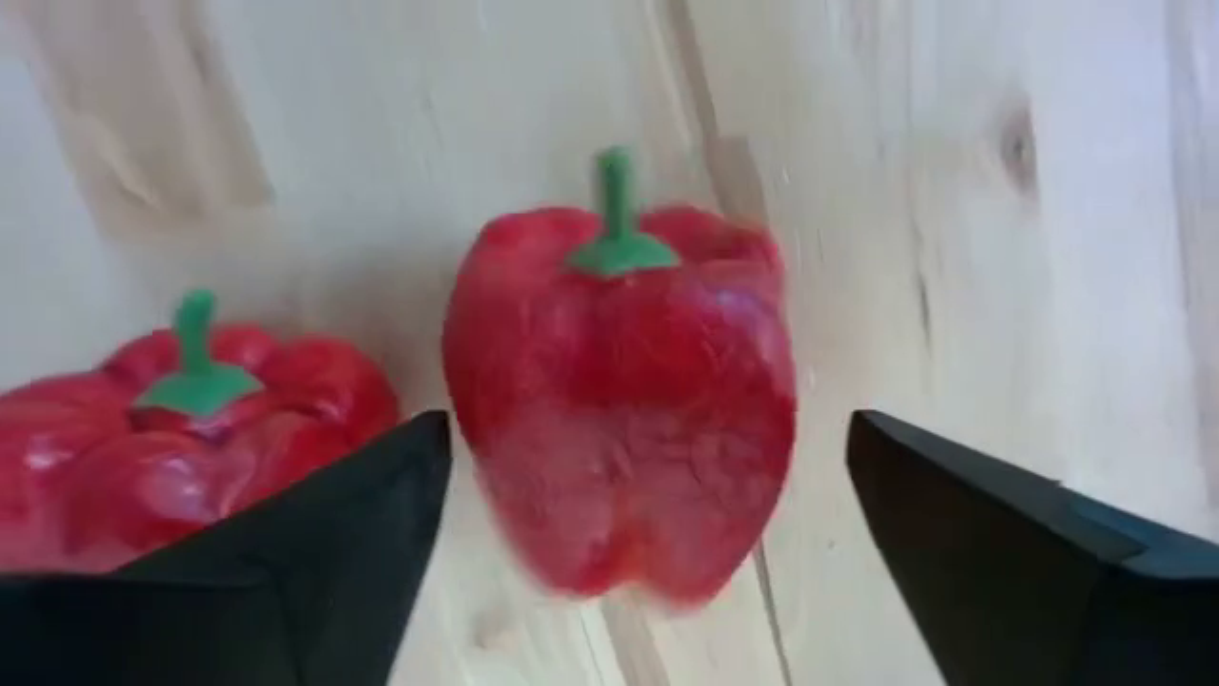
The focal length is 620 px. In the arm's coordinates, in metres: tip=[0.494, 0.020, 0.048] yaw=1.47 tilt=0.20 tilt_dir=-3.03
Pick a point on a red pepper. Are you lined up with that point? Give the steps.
Red pepper: pixel (619, 345)
Where the gripper would land: (665, 450)
Error right in the picture ≈ -0.008 m
Error up in the picture ≈ 0.020 m
Picture right, in the arm's axes = (cos(yaw), sin(yaw)) = (cos(1.47), sin(1.47)) = (0.101, 0.995)
Picture up, in the arm's axes = (-sin(yaw), cos(yaw)) = (-0.995, 0.101)
Move = error right * picture right + error up * picture up = -0.008 * (0.101, 0.995) + 0.020 * (-0.995, 0.101) = (-0.021, -0.006) m
New position = tip + move = (0.494, 0.020) + (-0.021, -0.006) = (0.473, 0.014) m
Distance to move = sqrt((-0.021)^2 + (-0.006)^2) = 0.022 m
Lined up (within 0.02 m)? 0.022 >= 0.02, so no
